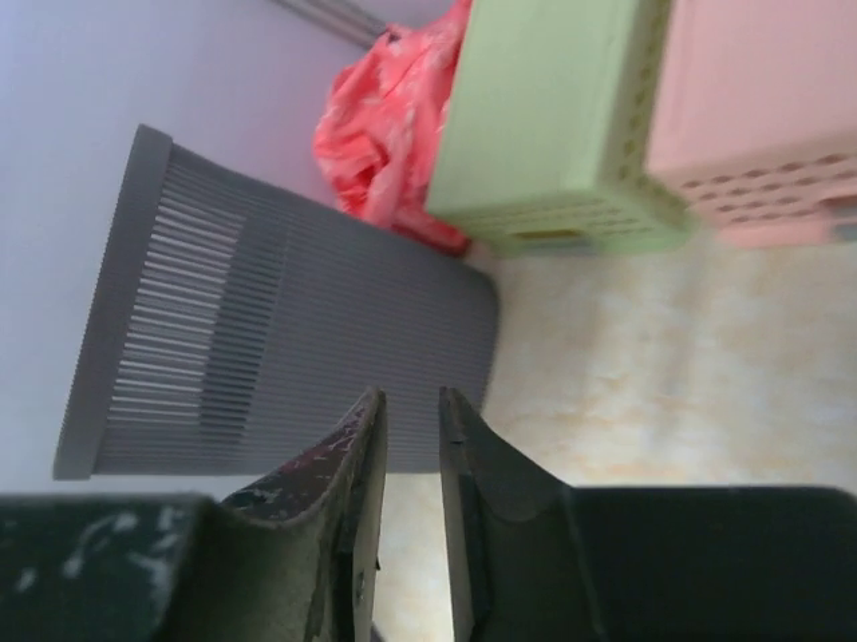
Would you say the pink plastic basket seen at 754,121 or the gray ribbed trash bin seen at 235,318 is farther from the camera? the gray ribbed trash bin
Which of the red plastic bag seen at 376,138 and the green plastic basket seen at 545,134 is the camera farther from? the red plastic bag
